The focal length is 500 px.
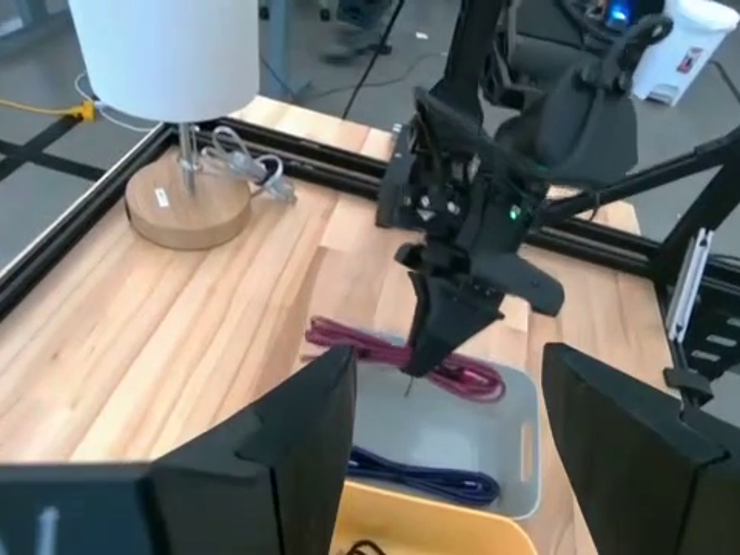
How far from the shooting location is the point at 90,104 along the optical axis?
2169mm

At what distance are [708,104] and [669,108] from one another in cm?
46.3

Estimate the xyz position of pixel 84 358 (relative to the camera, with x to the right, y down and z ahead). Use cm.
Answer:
(-26.6, 7.6, 48.5)

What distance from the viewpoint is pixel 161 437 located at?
17.56 inches

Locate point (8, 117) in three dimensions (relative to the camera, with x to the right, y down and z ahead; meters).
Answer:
(-1.381, -0.612, 2.016)

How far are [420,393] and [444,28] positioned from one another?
3594mm

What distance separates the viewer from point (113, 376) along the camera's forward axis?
477 millimetres

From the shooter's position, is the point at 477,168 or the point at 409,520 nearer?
the point at 477,168

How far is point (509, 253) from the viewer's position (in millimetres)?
313

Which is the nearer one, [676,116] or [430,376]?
[430,376]

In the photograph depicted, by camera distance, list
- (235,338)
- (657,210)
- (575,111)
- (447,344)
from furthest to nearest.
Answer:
(657,210) > (235,338) > (447,344) > (575,111)

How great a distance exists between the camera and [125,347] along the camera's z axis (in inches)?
19.68

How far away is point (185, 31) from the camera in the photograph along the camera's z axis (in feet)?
1.393

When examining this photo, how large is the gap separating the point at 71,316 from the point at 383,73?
8.707 ft

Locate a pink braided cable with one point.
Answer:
(375,346)

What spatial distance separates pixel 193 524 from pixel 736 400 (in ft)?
6.983

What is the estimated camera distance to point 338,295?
0.588m

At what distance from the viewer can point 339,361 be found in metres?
0.095
